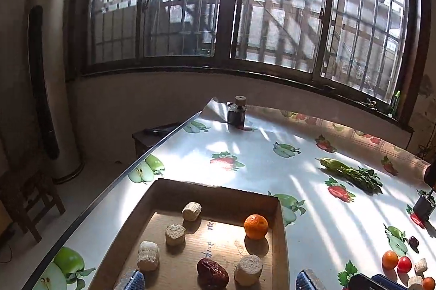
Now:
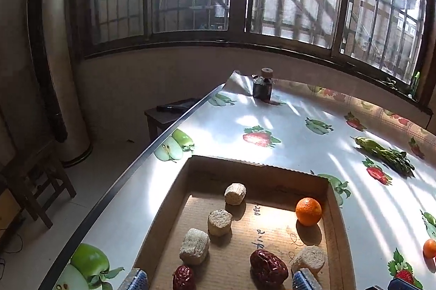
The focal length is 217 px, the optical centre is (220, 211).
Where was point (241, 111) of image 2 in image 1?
[212, 137]
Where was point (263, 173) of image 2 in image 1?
[218, 194]
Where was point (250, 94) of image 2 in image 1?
[225, 121]
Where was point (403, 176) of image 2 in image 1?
[368, 193]
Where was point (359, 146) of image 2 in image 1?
[323, 167]
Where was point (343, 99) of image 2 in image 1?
[315, 122]
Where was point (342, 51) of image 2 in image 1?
[323, 75]
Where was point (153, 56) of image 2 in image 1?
[142, 80]
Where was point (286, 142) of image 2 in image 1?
[250, 165]
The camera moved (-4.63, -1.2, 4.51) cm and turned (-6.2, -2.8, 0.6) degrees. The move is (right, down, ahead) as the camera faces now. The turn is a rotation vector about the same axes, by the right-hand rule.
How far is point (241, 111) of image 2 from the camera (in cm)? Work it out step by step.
In image 1: (212, 137)
Lens distortion: too large to triangulate
Estimated depth: about 49.7 cm
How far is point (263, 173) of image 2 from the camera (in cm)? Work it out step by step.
In image 1: (218, 194)
Lens distortion: small
Without the rotation = (218, 194) rotated by (6.2, 2.8, -0.6) degrees = (228, 170)
Shift in x = 228 - 263 = -35 px
Pixels from centre = 228 - 220 = 8 px
Depth = (focal length * move right - pixels from centre * move ahead) / shift = (217 * (-4.63) - 8 * 4.51) / (-35) = (-1004.71 - 36.08) / (-35) = -1040.79 / (-35) = 29.7 cm
